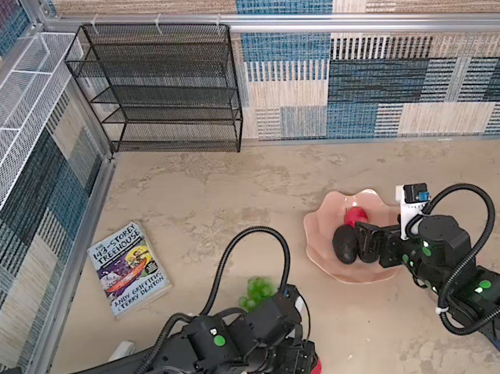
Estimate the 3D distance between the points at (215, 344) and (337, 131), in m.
0.817
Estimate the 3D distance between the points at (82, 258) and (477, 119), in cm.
111.1
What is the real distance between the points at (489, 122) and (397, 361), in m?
0.740
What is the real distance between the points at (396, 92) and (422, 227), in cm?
62.7
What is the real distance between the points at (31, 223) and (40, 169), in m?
0.124
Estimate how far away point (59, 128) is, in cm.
104.3
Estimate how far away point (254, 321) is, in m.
0.606
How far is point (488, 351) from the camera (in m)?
0.860
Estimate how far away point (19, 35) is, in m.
0.900
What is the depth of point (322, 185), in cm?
113.8
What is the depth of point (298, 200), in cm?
112.6
